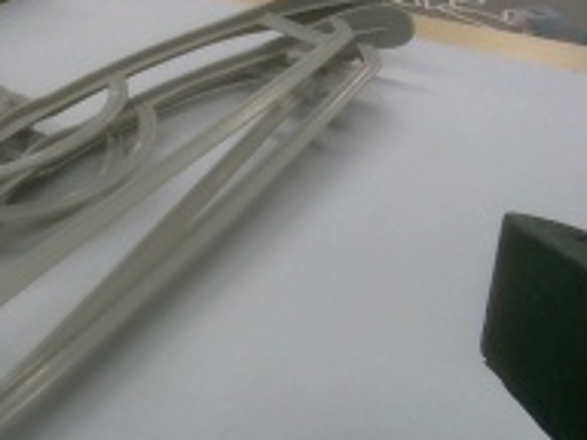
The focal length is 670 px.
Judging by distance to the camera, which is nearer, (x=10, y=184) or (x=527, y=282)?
(x=527, y=282)

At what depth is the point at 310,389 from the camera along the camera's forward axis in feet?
0.776

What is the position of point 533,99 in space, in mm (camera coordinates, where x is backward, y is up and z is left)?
(-412, 70, -136)

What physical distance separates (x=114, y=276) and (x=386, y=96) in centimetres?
21.4

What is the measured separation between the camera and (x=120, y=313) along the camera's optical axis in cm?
25.0

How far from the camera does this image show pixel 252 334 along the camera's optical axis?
0.254 meters

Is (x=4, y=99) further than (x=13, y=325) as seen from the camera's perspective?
Yes

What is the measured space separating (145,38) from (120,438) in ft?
1.044

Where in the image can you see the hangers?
[139, 166]

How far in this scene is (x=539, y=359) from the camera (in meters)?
0.100

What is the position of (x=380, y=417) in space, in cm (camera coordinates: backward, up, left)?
(-23.1, -6.5, -2.7)

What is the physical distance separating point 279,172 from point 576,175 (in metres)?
0.144

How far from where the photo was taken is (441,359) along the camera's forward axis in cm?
25.3

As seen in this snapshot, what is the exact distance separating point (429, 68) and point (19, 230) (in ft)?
0.910

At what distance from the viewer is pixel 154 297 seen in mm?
263

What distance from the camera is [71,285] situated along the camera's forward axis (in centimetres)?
26.4

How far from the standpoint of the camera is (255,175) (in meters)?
0.323

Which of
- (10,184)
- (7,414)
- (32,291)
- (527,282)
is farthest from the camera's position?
(10,184)
